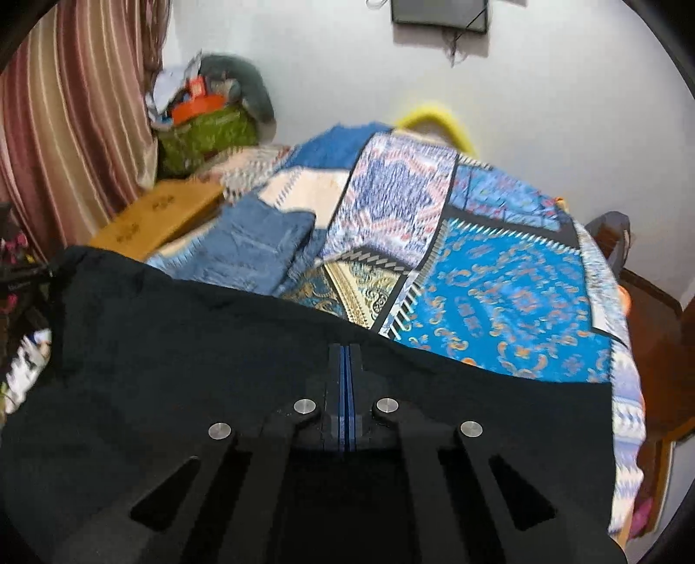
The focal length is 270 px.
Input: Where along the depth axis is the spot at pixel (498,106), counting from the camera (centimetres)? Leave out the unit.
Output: 79.1
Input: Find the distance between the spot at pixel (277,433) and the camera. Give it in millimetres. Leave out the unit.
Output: 66
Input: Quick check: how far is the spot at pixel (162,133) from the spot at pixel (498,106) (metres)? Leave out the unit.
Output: 1.678
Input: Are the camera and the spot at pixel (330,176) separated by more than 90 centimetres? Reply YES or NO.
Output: NO
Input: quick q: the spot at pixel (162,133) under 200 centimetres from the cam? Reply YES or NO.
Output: YES
